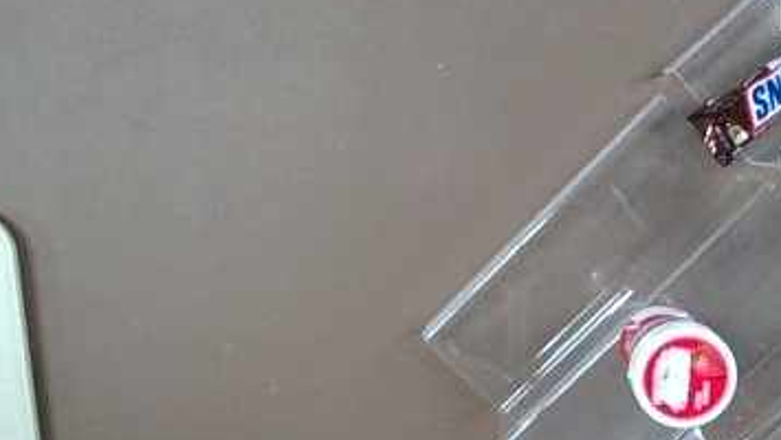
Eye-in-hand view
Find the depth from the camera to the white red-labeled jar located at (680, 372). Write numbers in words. forty-one centimetres
